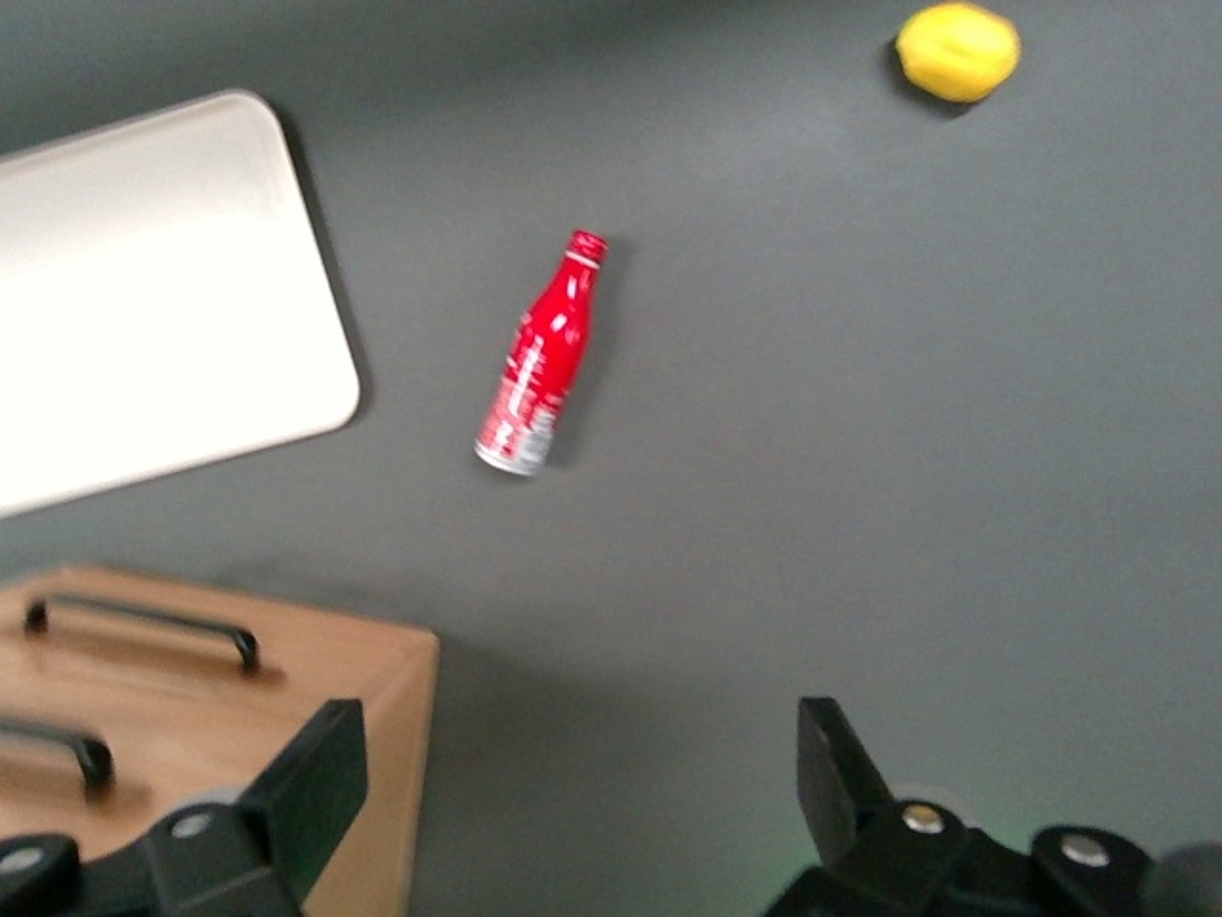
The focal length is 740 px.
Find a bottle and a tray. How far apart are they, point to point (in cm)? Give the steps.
Bottle: at (537, 360), depth: about 53.8 cm
Tray: at (153, 287), depth: about 58.0 cm
Difference in the image plane: about 31.7 cm
Depth difference = 58.0 - 53.8 = 4.2 cm
Total distance = sqrt(difference in the image plane^2 + depth difference^2) = sqrt(31.7^2 + 4.2^2) = 32.0 cm
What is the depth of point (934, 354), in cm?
55.7
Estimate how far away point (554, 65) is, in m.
0.540
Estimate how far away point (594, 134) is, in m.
0.546
